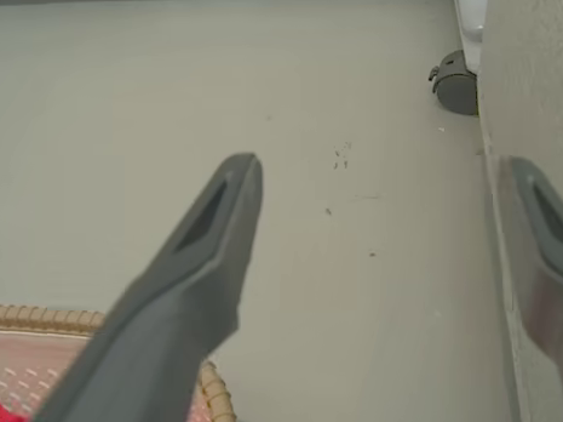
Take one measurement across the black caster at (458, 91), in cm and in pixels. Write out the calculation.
Physical size ≈ 6.0 cm
Edge pixels: (441, 60), (471, 115)
Size in pixels = sqrt((471 - 441)^2 + (115 - 60)^2) = 63 px
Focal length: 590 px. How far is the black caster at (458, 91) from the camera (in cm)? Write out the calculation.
Distance from the camera = focal length * physical size / size in pixels = 590 * 6.0 / 63 = 56.2 cm
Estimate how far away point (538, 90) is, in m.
0.253
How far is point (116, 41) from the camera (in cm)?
67.7
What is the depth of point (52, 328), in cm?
29.2
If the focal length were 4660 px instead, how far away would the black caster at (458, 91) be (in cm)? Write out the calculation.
Distance from the camera = focal length * physical size / size in pixels = 4660 * 6.0 / 63 = 443.8 cm
